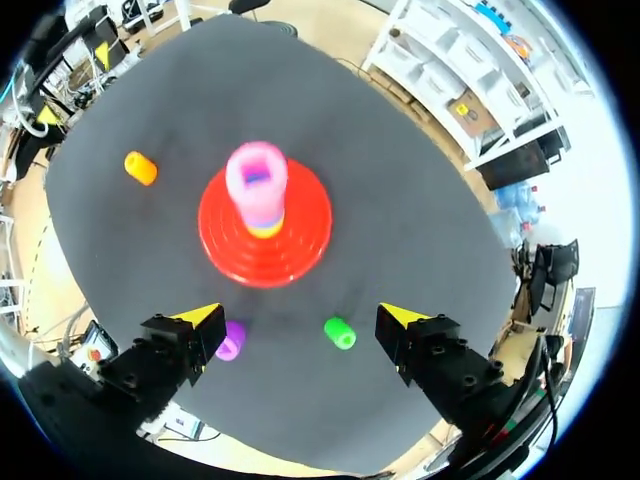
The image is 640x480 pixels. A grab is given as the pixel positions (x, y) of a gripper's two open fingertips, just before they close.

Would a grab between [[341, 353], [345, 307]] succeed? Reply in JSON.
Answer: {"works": true}

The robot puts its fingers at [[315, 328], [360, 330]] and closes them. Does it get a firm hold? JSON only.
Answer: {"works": true}

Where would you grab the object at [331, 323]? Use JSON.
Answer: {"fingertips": [[323, 343], [351, 319]]}

